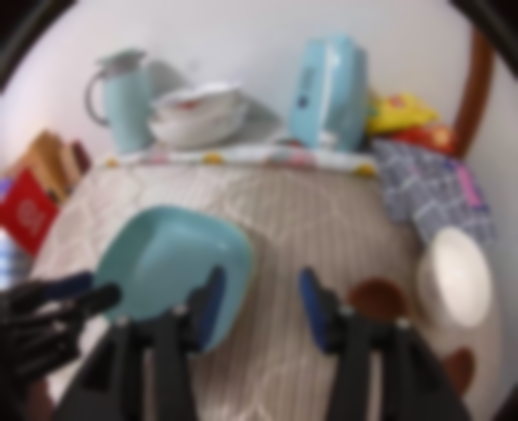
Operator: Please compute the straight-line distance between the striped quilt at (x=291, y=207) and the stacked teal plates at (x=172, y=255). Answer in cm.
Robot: 16.0 centimeters
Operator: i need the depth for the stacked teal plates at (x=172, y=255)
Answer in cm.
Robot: 20.3 centimeters
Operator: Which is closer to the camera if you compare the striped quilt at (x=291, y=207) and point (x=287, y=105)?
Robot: The striped quilt at (x=291, y=207)
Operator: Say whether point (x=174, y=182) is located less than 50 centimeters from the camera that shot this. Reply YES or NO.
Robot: YES
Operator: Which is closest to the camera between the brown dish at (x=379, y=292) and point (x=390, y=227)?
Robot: The brown dish at (x=379, y=292)
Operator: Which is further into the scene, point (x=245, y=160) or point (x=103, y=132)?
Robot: Point (x=103, y=132)
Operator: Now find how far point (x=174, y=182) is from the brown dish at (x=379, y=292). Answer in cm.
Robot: 32.1 centimeters
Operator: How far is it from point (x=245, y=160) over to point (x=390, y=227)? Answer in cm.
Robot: 23.9 centimeters
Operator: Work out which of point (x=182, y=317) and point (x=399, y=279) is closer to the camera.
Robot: Point (x=182, y=317)
